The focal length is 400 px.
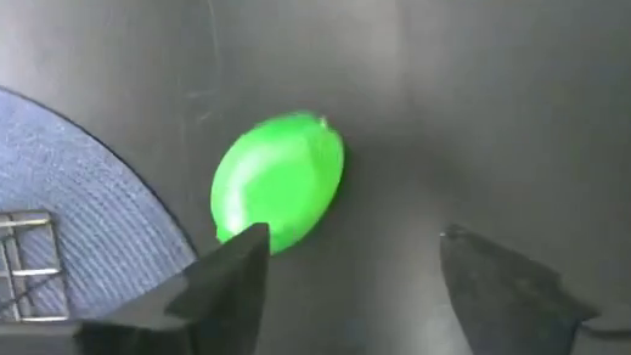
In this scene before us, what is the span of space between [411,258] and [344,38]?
0.113 m

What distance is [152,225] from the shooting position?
0.215 m

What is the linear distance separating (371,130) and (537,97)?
0.078 m

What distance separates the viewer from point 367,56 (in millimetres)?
187

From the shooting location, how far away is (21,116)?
0.217 meters

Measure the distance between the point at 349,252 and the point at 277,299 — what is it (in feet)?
0.155

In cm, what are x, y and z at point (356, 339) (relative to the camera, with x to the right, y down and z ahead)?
(2.2, 8.6, 20.9)

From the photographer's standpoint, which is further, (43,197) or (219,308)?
(43,197)

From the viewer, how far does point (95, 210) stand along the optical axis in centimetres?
21.9

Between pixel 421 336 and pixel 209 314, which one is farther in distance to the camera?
pixel 421 336

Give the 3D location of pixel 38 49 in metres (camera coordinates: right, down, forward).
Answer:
(-0.149, -0.069, 0.210)

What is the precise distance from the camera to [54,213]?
0.222m

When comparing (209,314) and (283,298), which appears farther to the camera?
(283,298)

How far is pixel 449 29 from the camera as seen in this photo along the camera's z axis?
180 mm

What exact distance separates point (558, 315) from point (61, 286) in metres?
0.253

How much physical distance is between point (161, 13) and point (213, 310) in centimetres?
18.0

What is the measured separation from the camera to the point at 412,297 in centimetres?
20.2

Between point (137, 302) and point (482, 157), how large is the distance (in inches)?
6.52

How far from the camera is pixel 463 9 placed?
177 millimetres

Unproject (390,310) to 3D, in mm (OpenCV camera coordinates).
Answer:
(39, 69, 204)

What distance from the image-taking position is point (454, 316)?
0.200m
